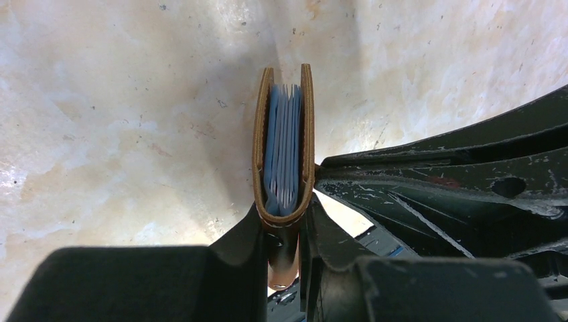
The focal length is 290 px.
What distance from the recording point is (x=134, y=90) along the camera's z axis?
0.127 meters

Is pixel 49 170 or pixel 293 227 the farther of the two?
pixel 49 170

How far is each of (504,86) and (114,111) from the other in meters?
0.348

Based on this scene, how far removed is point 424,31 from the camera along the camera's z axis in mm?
201

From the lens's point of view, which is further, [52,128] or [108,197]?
[108,197]

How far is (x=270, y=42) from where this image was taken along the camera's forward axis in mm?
149

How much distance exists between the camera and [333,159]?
146 mm

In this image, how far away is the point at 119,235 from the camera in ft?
0.507

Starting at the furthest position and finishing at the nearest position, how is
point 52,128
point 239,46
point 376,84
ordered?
point 376,84 → point 239,46 → point 52,128

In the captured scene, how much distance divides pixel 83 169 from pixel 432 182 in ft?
0.500

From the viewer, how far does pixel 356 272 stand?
1.38 inches

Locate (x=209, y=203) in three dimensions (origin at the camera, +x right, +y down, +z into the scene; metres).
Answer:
(-0.048, 0.026, 0.175)

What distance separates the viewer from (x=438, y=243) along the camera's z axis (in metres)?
0.144

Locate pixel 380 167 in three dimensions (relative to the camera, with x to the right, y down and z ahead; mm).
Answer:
(42, 3, 132)

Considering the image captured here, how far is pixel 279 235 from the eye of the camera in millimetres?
96

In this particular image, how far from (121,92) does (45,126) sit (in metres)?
0.032

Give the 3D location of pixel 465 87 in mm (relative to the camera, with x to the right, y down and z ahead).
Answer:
(159, -66, 258)

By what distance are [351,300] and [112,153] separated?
5.30 inches

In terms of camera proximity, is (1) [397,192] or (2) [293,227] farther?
(1) [397,192]

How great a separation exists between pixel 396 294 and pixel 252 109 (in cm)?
14.1

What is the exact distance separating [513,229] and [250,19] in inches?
5.79

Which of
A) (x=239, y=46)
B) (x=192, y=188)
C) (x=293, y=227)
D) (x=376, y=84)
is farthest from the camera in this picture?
(x=376, y=84)

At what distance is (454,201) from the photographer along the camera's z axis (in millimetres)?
124
